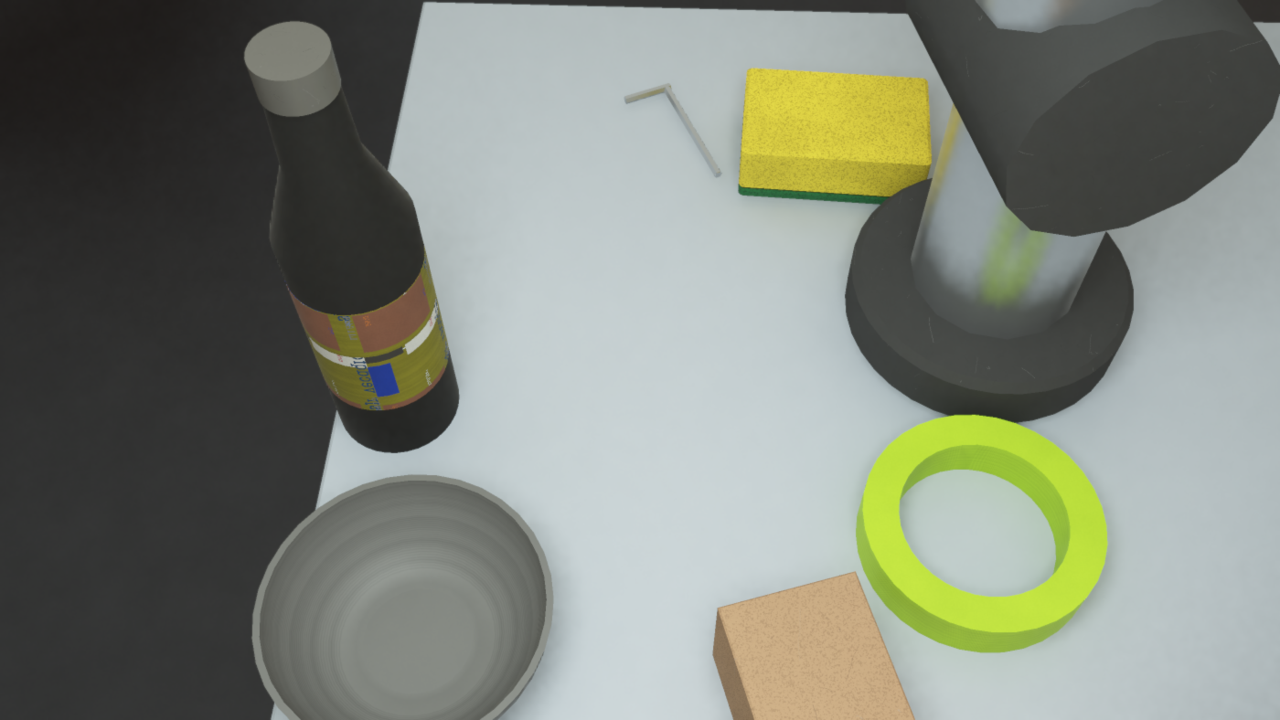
| estimated depth of the spot at (474, 673) | 55 centimeters |
| front-most of the spot at (425, 448), the spot at (24, 443) | the spot at (425, 448) |
| measured depth of the bowl at (404, 606) | 56 centimeters |
| range the bowl at (404, 606) to the sponge at (833, 135) | 33 centimeters |
| further back: the hex key at (682, 117) or the spot at (1255, 17) | the spot at (1255, 17) |
| farther target (the spot at (154, 438), the sponge at (833, 135)) | the spot at (154, 438) |
| Distance (the hex key at (682, 117), the spot at (24, 443)) | 105 centimeters |
| nearest pick (the spot at (895, 93), the spot at (446, 345)) | the spot at (446, 345) |
